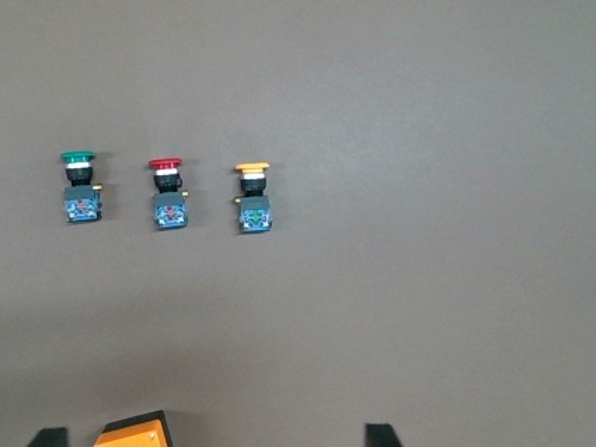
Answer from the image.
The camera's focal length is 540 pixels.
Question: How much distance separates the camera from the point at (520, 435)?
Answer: 67.7 centimetres from the camera.

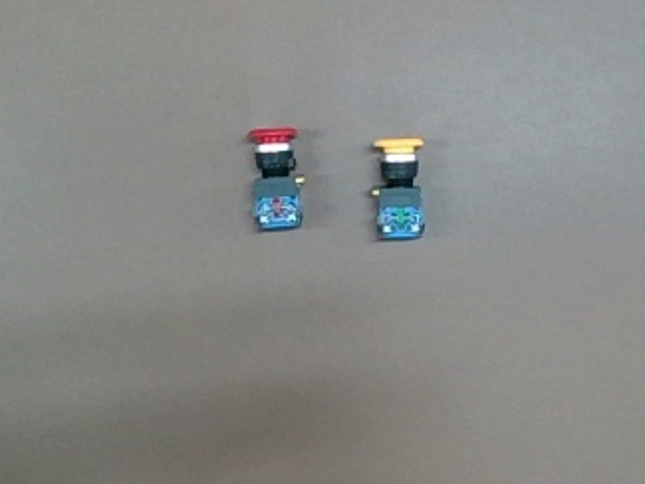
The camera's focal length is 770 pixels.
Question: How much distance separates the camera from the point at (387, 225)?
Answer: 58.9 centimetres from the camera.

